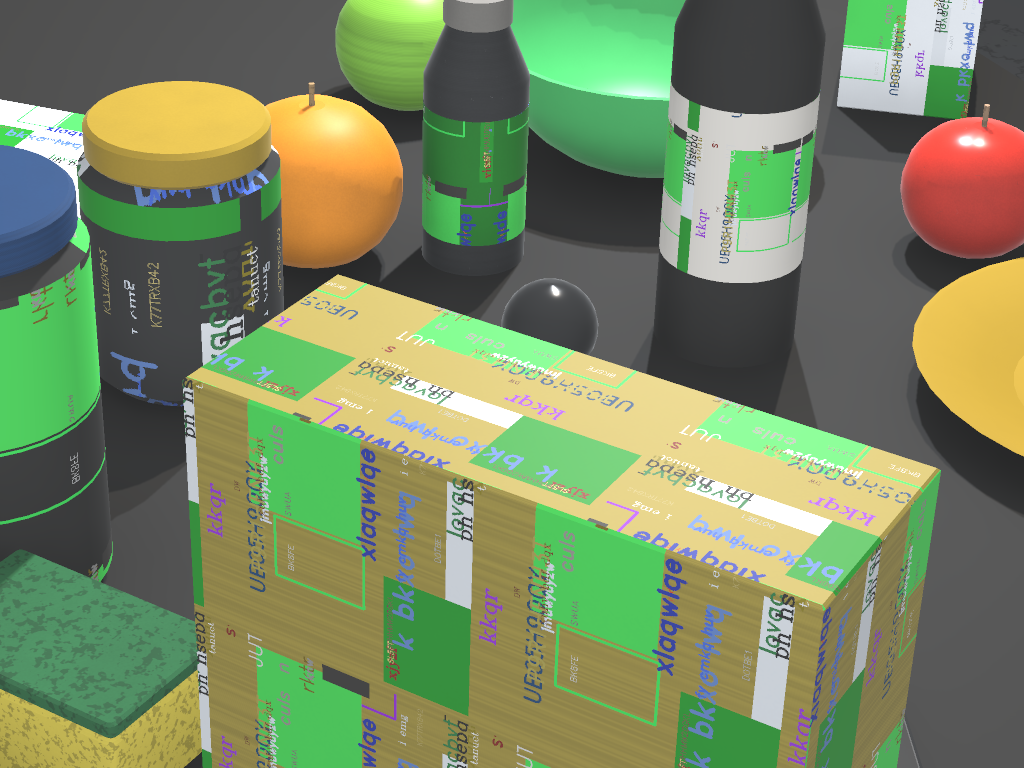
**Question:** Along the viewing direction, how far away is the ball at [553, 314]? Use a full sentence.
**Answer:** Measured from the camera, the ball at [553, 314] is 0.915 metres away.

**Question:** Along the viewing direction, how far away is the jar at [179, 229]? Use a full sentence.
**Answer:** Measured from the camera, the jar at [179, 229] is 0.864 metres away.

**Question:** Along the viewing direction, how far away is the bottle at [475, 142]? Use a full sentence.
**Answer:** Measured from the camera, the bottle at [475, 142] is 0.979 metres away.

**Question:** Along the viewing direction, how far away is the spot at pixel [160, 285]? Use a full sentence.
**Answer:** Measured from the camera, the spot at pixel [160, 285] is 0.876 metres away.

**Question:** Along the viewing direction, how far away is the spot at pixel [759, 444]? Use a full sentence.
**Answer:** Measured from the camera, the spot at pixel [759, 444] is 0.523 metres away.

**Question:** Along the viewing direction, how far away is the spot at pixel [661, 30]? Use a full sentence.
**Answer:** Measured from the camera, the spot at pixel [661, 30] is 1.178 metres away.

